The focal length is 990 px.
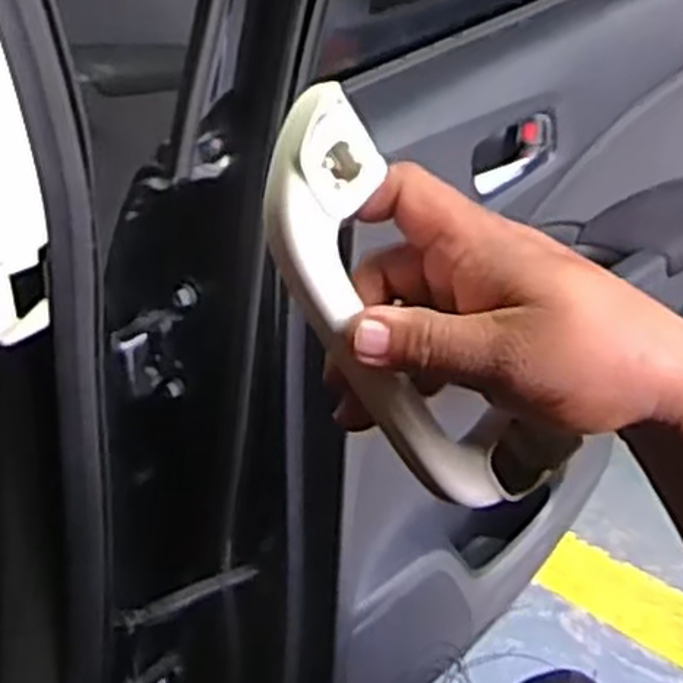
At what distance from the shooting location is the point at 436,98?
74.8cm

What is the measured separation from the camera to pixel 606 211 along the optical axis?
104.9 centimetres

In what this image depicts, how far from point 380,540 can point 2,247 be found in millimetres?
483

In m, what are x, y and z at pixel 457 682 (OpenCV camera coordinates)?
(0.188, 0.553, 1.605)

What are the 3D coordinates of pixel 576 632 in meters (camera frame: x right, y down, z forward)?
(0.397, 0.491, 1.657)

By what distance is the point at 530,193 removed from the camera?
856mm

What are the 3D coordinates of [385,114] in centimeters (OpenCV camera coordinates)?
(3.2, -16.5, 71.7)

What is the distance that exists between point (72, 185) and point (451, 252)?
0.27 metres

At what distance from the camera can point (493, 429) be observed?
16.82 inches

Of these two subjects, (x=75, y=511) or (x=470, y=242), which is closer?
(x=470, y=242)

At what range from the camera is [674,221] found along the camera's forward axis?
1061 mm

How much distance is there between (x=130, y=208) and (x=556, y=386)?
402mm

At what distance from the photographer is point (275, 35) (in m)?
0.59

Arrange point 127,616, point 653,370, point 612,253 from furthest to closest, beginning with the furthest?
point 612,253 > point 127,616 > point 653,370

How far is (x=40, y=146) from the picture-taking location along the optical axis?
53.2 centimetres

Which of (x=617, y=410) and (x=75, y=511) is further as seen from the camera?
(x=75, y=511)

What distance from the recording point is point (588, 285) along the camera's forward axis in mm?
364

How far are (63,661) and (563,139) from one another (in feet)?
1.94

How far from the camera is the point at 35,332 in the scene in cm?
59.6

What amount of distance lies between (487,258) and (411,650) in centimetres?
70.4

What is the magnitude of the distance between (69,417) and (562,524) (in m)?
0.62

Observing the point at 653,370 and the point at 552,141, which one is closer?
the point at 653,370

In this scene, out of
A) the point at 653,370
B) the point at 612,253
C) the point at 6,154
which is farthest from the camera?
the point at 612,253
